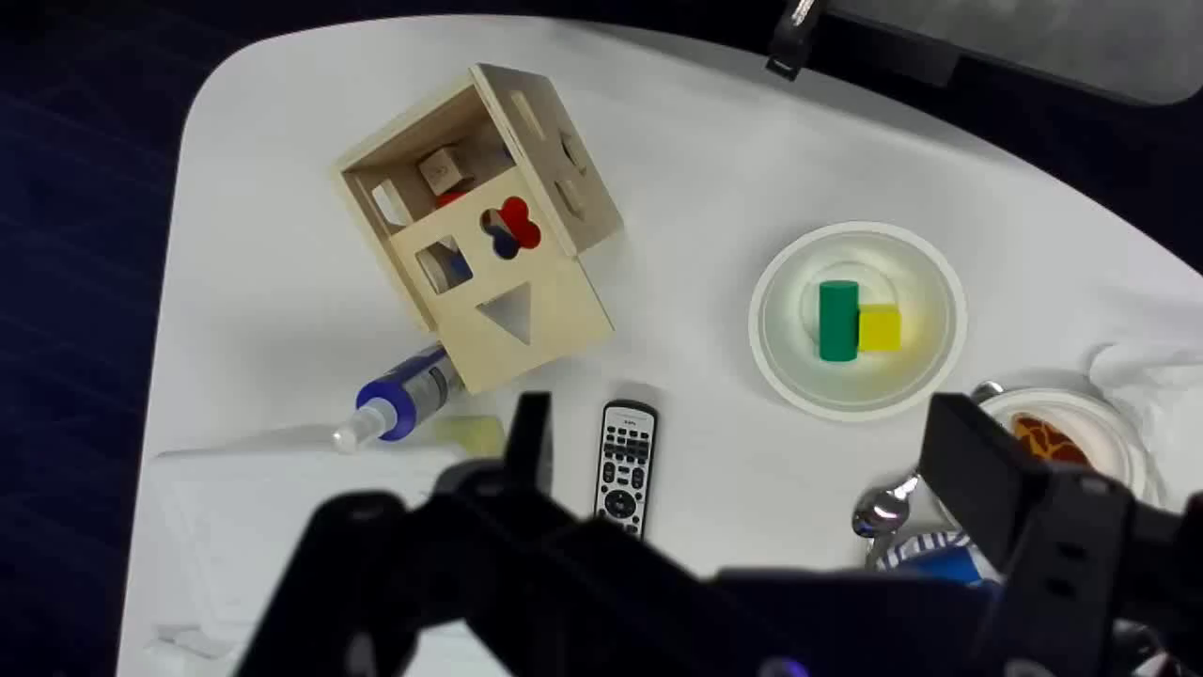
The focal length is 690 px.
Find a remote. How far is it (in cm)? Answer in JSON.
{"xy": [628, 417], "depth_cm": 62.5}
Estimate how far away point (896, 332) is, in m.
0.553
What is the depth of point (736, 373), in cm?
61.3
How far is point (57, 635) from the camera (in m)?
2.189
